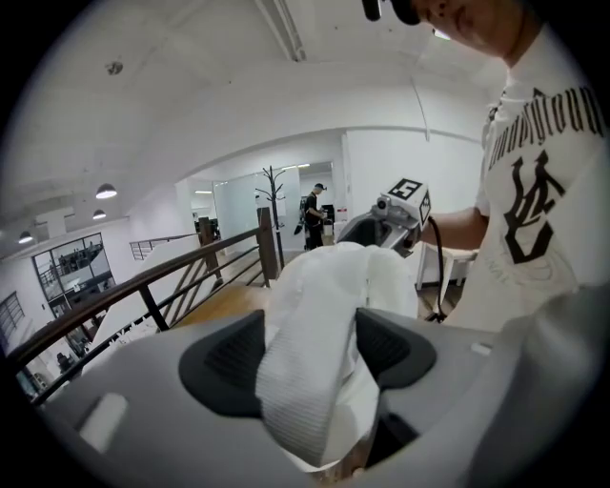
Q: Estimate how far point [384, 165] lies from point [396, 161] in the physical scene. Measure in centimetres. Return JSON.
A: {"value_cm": 17.2}
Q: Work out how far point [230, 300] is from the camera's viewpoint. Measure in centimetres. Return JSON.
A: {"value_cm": 82.7}
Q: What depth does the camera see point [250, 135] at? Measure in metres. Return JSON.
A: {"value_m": 1.702}
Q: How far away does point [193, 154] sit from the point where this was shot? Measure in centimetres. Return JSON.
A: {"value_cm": 196.0}
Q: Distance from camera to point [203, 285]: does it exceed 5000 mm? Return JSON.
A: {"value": false}
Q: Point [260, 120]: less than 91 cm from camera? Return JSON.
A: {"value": false}
